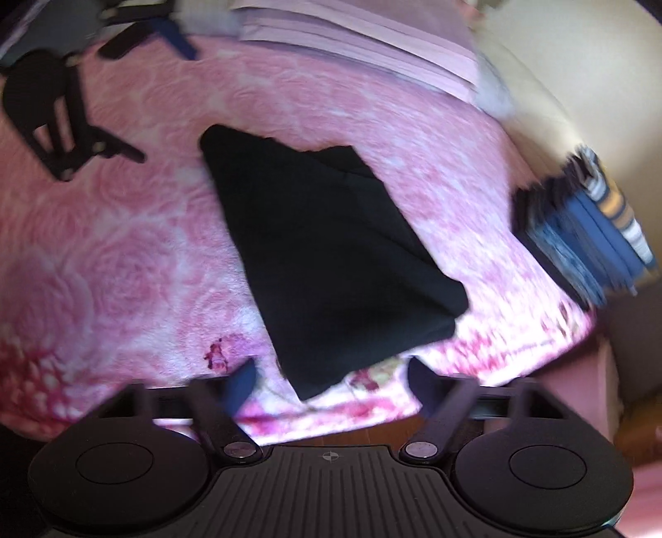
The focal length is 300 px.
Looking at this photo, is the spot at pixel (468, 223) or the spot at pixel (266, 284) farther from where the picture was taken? spot at pixel (468, 223)
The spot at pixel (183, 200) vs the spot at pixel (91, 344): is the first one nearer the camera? no
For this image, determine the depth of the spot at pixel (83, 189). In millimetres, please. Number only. 304
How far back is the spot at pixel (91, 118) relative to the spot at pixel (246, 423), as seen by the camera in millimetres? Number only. 59
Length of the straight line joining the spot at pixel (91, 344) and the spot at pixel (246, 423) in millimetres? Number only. 186
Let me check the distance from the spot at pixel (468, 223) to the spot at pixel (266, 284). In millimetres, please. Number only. 465
